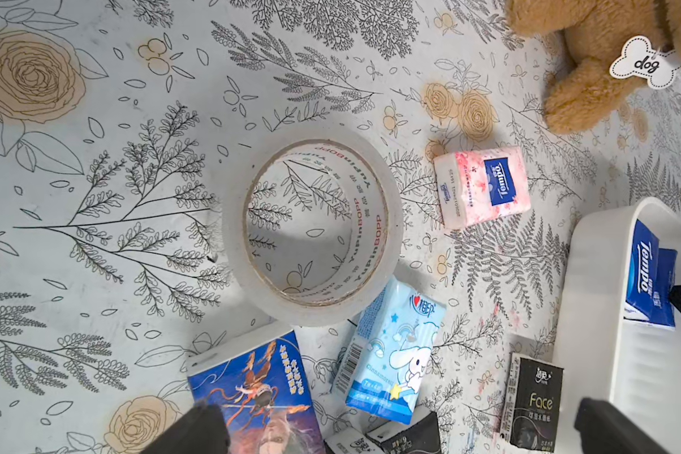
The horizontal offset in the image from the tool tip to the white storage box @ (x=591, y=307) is one hundred sixty-nine millimetres right.
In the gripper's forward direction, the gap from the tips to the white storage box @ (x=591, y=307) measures one hundred ninety-one millimetres.
